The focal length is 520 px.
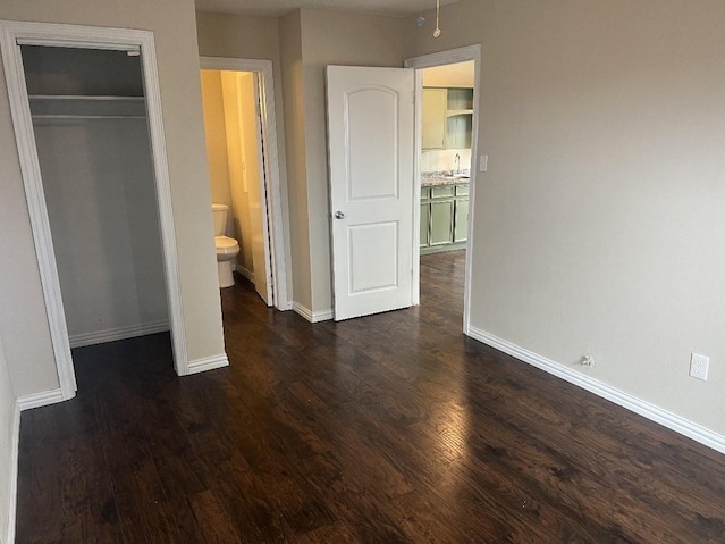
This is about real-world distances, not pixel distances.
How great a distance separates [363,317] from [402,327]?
1.32ft

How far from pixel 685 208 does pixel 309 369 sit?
2364mm

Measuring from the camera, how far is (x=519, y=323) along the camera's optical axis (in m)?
3.61

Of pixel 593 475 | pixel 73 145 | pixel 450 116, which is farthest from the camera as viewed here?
pixel 450 116

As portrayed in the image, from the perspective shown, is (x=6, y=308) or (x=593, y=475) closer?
(x=593, y=475)

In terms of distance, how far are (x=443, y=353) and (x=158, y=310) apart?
2.30 metres

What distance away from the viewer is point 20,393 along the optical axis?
3015mm

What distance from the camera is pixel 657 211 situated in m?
2.65

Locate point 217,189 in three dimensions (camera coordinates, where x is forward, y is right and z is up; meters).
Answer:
(5.71, -1.59, 0.91)

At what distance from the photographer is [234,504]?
2.22 metres

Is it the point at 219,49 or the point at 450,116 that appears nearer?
the point at 219,49

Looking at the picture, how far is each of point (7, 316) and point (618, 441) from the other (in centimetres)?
334

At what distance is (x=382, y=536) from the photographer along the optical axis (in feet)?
6.66

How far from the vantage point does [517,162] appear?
340 cm

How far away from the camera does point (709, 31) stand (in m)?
2.32

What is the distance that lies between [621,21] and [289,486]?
2795mm

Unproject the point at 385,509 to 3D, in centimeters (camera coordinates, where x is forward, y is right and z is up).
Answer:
(218, 9, -99)

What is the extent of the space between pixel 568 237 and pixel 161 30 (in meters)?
2.65

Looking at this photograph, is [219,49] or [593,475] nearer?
[593,475]

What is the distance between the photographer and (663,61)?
2513 mm

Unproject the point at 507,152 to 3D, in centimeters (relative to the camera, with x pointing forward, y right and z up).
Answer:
(346, 96, 79)

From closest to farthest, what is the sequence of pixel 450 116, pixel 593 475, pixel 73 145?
1. pixel 593 475
2. pixel 73 145
3. pixel 450 116

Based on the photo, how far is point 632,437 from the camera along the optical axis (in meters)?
2.66
